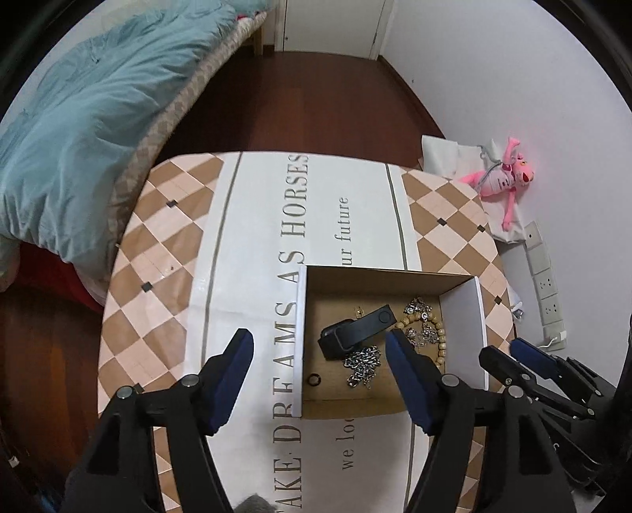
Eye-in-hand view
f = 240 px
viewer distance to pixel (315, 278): 21.7 centimetres
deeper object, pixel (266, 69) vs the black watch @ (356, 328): Pixel (266, 69)
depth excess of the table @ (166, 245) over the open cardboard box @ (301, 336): 8.6 centimetres
